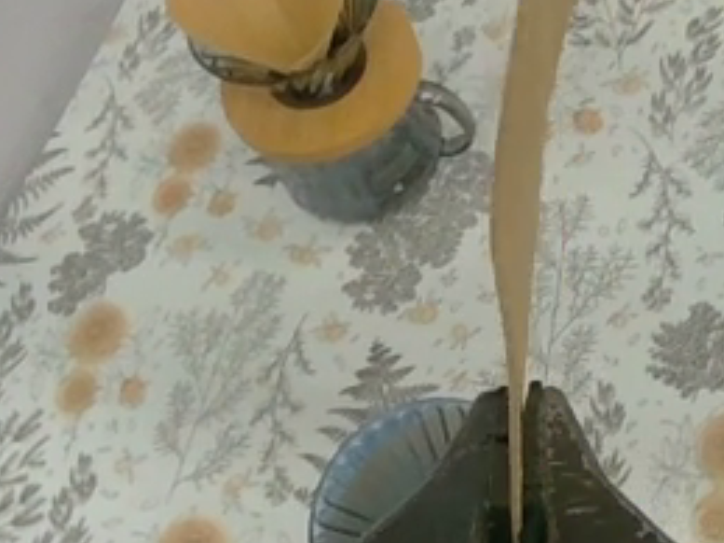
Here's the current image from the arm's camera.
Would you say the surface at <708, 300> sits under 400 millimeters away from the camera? Nope
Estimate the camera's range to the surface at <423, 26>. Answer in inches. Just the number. 30.9
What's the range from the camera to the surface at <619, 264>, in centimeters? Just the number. 64.7
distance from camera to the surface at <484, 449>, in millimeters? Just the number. 118
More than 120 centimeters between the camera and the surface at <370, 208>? Nope
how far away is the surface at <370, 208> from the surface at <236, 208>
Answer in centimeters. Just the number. 10.2
